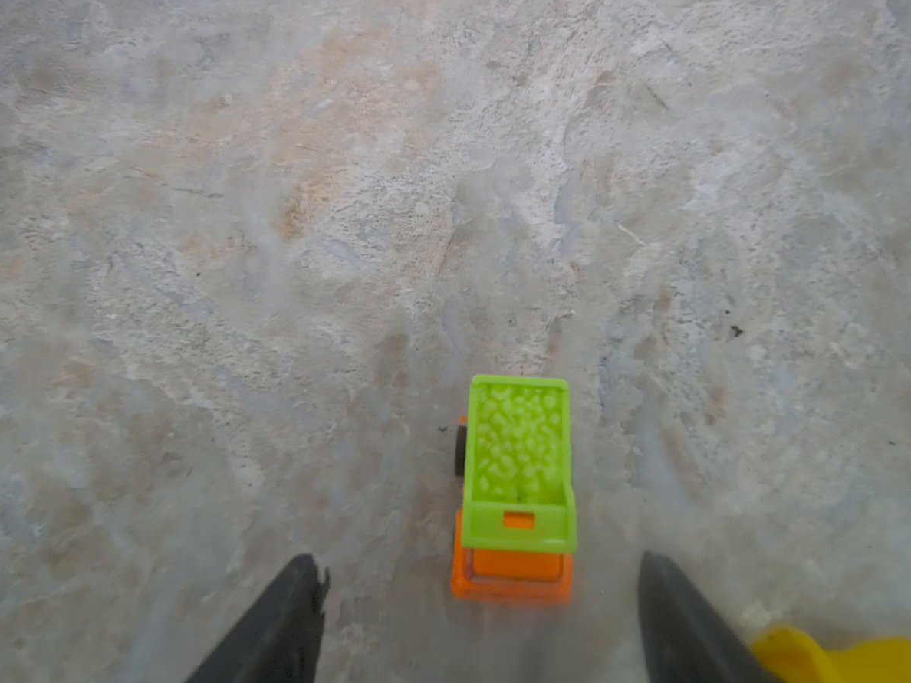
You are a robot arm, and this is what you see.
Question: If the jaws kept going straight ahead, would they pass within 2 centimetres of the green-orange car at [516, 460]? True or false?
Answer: True.

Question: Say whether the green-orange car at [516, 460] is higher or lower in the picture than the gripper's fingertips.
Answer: The green-orange car at [516, 460] is higher in the picture.

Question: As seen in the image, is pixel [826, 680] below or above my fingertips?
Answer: Pixel [826, 680] appears below the fingertips in the image.

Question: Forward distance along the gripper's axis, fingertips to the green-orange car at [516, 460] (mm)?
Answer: Something like 30 millimetres.

